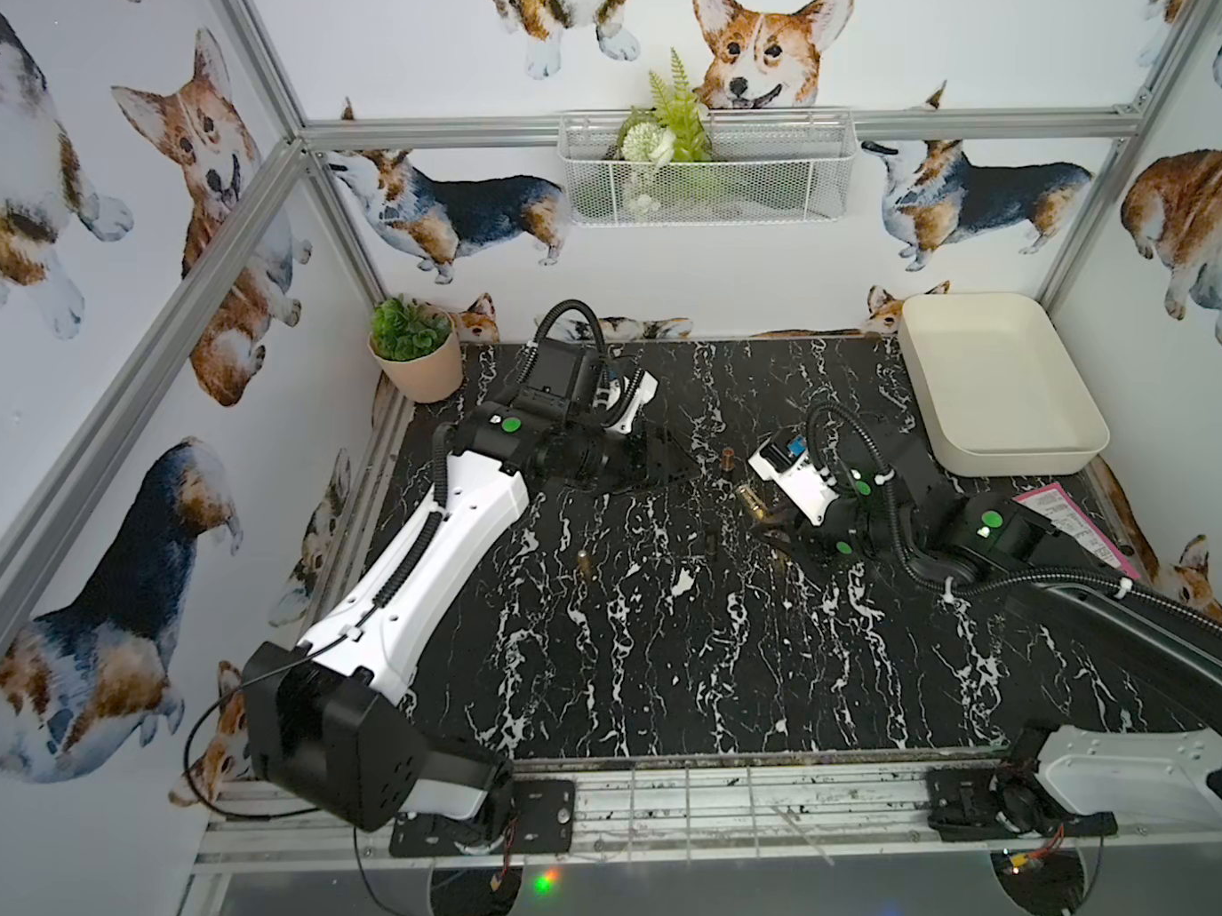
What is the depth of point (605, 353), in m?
1.228
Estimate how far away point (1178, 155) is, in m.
0.915
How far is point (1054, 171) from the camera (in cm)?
102.7
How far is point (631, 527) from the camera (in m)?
0.995
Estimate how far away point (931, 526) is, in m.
0.565
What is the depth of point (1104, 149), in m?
1.002
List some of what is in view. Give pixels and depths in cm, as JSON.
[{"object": "cream plastic tray", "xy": [1010, 420], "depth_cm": 76.9}]
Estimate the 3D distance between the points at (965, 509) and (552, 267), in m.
0.819
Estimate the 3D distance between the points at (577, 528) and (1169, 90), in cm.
102.5
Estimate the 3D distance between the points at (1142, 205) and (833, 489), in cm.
73.2
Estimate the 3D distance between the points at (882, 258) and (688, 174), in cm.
42.6
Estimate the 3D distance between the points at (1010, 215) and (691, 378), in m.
0.596
